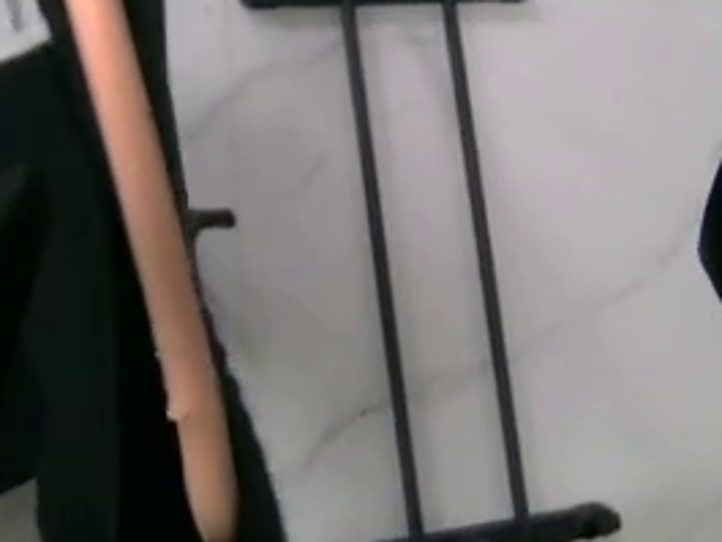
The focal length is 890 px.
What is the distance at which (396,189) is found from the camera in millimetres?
1144

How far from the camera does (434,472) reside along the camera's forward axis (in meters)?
1.132

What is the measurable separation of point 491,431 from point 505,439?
0.83 inches

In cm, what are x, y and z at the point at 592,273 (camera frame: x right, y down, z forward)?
(31.2, 0.1, 122.2)

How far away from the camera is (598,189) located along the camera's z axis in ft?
4.056

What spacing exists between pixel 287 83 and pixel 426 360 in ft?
1.294

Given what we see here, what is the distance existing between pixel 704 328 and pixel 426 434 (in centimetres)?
44.0

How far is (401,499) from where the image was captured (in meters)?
1.116

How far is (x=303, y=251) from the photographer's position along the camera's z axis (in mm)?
1100

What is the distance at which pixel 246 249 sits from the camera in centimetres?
107.8

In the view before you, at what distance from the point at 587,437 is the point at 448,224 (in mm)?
336

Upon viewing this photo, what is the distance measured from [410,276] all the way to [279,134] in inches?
9.66

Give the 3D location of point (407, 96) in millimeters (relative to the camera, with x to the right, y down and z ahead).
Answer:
(59, -231, 1159)

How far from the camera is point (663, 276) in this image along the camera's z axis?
1.256 metres

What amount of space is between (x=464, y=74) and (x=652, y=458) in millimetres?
575

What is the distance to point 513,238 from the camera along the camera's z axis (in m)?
1.190

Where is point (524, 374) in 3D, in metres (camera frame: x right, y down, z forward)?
(0.210, 0.133, 1.179)

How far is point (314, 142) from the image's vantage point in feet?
3.657
